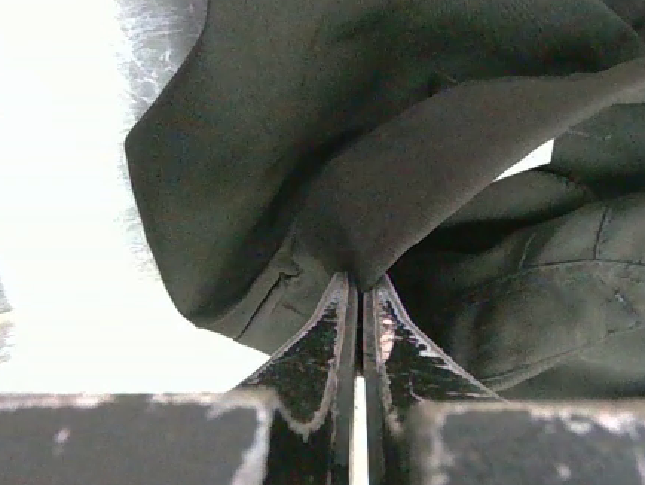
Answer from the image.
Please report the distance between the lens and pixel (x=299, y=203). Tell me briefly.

Looks like 17.6 centimeters.

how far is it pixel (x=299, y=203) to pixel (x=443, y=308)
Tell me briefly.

About 5.3 centimeters.

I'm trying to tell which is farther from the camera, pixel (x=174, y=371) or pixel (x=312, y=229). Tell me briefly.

It's pixel (x=174, y=371).

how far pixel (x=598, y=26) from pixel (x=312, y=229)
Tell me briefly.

Approximately 10.7 centimeters.

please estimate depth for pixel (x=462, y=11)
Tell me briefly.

Its depth is about 16.4 centimeters.

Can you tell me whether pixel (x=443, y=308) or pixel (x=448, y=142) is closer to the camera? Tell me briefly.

Pixel (x=448, y=142) is closest.

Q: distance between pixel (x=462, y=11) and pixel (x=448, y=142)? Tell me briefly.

Approximately 4.7 centimeters.

